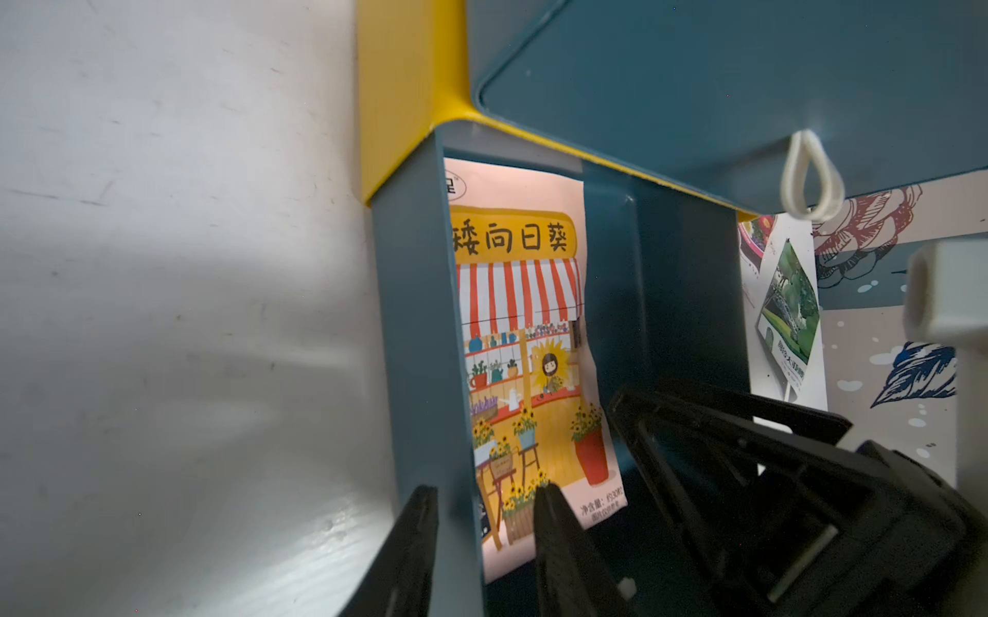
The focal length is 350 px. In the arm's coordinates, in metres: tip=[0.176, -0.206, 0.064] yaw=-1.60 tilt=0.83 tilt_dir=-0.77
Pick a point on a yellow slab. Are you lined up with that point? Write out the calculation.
Yellow slab: at (413, 71)
Spot straight below the gripper: (404, 447)
Error right in the picture ≈ -0.025 m, ignoring height (the point only appears right of the landing spot because of the viewpoint)
Error up in the picture ≈ 0.104 m
Picture right, in the arm's axes = (cos(yaw), sin(yaw)) = (cos(-1.60), sin(-1.60)) = (-0.029, -1.000)
Picture up, in the arm's axes = (-sin(yaw), cos(yaw)) = (1.000, -0.029)
Move = error right · picture right + error up · picture up = -0.025 · (-0.029, -1.000) + 0.104 · (1.000, -0.029) = (0.105, 0.022) m
Target = tip + move = (0.176, -0.206) + (0.105, 0.022) = (0.281, -0.184) m
Distance to move = √(0.105² + 0.022²) = 0.107 m
Lined up (within 0.02 m)? 0.107 ≥ 0.02, so no
